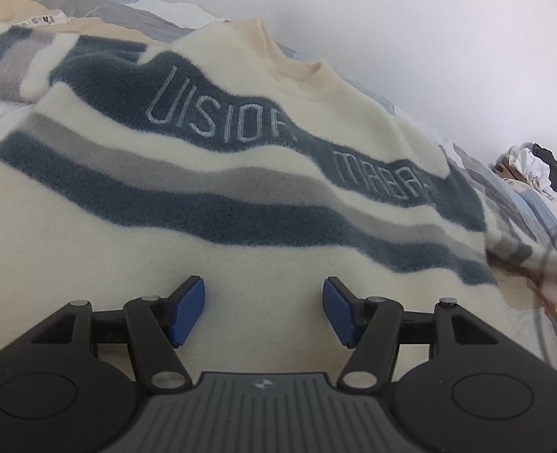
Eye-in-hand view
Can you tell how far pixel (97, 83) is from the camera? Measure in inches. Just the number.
7.7
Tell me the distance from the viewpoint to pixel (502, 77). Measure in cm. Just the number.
95.0
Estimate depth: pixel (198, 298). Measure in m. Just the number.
0.132
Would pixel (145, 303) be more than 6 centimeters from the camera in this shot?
yes
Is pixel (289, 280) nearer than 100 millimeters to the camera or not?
no
